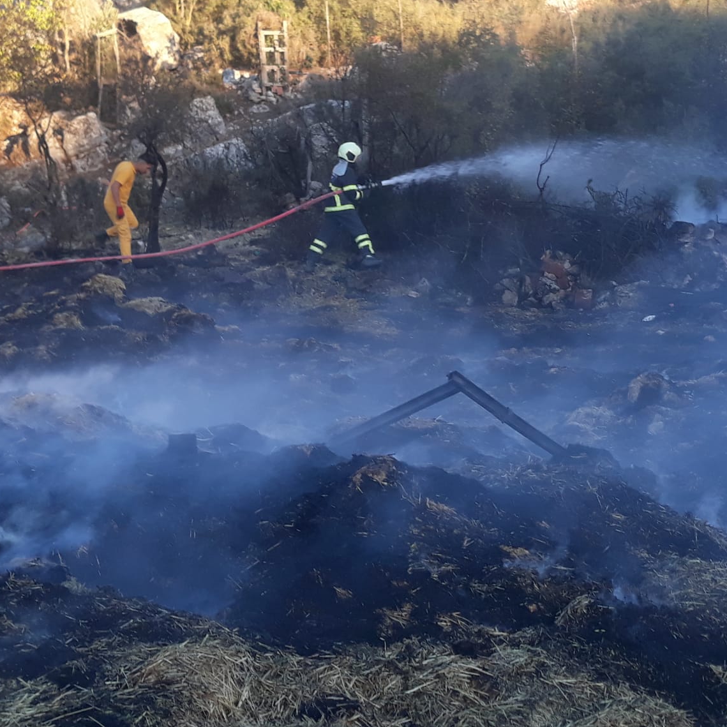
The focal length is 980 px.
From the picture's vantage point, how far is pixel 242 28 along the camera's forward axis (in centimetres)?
2265

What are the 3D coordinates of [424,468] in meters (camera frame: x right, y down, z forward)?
(0.45, 0.76, 7.30)

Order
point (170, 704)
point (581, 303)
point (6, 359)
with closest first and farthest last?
1. point (170, 704)
2. point (6, 359)
3. point (581, 303)

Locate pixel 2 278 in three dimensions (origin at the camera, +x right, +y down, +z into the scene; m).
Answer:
(-4.68, -1.12, 12.94)

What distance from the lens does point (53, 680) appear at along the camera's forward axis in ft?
15.5

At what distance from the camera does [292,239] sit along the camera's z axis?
565 inches

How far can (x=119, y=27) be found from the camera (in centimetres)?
2190

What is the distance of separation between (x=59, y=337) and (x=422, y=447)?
418 cm

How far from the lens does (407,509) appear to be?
635 centimetres

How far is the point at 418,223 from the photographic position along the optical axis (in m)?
14.2

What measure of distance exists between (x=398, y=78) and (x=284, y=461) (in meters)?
9.19

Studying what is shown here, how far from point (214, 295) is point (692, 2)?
1424 cm

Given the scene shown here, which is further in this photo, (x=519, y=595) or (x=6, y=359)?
(x=6, y=359)

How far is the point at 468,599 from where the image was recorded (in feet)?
18.3

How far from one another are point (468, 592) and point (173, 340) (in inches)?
239

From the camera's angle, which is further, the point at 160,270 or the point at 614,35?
the point at 614,35

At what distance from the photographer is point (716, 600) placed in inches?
223

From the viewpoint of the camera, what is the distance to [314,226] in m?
14.4

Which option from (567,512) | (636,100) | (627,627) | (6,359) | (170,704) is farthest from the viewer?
(636,100)

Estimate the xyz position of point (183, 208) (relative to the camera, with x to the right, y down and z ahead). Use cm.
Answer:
(-292, -253, 1593)

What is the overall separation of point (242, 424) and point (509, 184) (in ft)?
22.5

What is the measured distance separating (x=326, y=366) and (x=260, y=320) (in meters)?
1.68

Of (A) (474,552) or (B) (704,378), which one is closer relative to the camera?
(A) (474,552)
